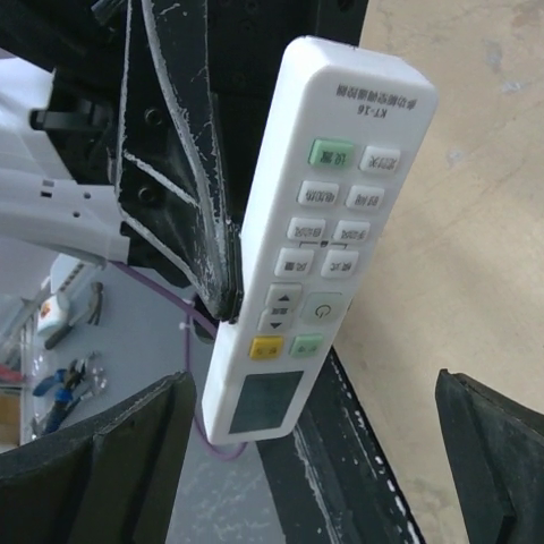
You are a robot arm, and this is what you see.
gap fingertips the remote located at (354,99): 0.08 meters
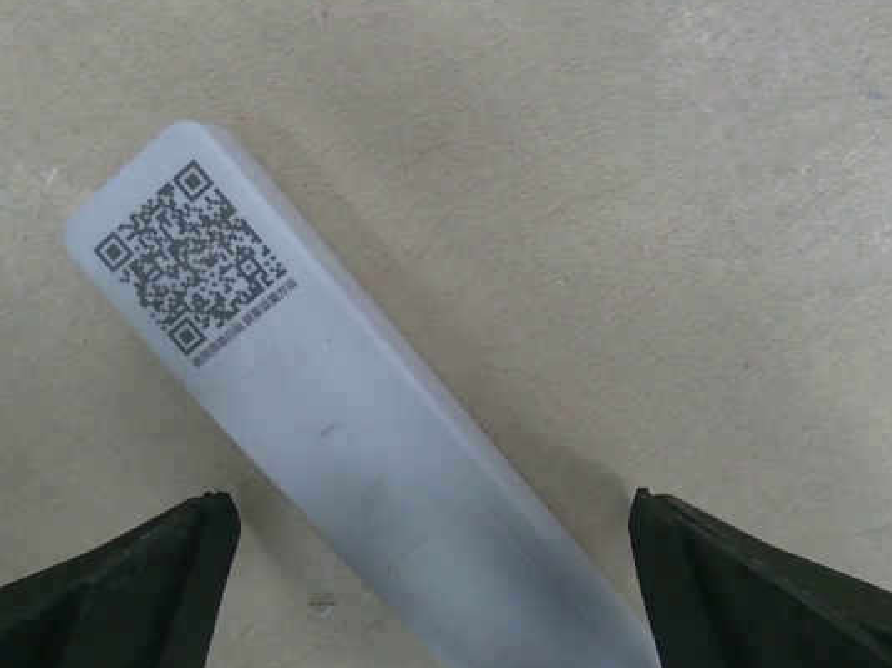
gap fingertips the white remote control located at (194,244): 0.07 meters
